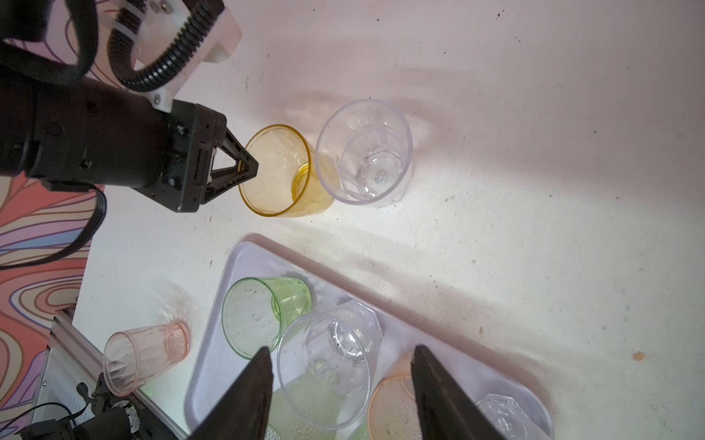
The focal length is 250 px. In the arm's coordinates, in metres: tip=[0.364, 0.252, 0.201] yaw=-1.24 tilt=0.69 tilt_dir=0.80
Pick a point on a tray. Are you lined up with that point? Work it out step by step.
Tray: at (219, 367)
Where the gripper would land if lowered vertically: (403, 294)
Offset right in the image ~ -0.256 m
Offset up in the image ~ -0.106 m
Image right, in the arm's axes = (cos(yaw), sin(yaw)) = (cos(-1.24), sin(-1.24)) = (0.325, -0.946)
Image up, in the arm's axes = (-sin(yaw), cos(yaw)) = (0.946, 0.325)
Move = offset right * image right + offset up * image up = -0.256 * (0.325, -0.946) + (-0.106) * (0.946, 0.325) = (-0.183, 0.208) m
Goal = tip + move = (0.364, 0.252) + (-0.183, 0.208) = (0.181, 0.460) m
Distance to move = sqrt((-0.183)**2 + 0.208**2) = 0.277 m
Lined up (within 0.02 m)? 0.277 >= 0.02, so no
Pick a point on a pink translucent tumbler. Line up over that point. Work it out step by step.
Pink translucent tumbler: at (140, 352)
Where the gripper would land if lowered vertically: (403, 294)
Offset right in the image ~ -0.333 m
Offset up in the image ~ -0.079 m
Image right, in the arm's axes = (cos(yaw), sin(yaw)) = (cos(-1.24), sin(-1.24)) = (0.325, -0.946)
Image up, in the arm's axes = (-sin(yaw), cos(yaw)) = (0.946, 0.325)
Move = offset right * image right + offset up * image up = -0.333 * (0.325, -0.946) + (-0.079) * (0.946, 0.325) = (-0.183, 0.289) m
Goal = tip + move = (0.364, 0.252) + (-0.183, 0.289) = (0.181, 0.541) m
Distance to move = sqrt((-0.183)**2 + 0.289**2) = 0.342 m
Lined up to begin with (within 0.02 m)? 0.342 >= 0.02, so no
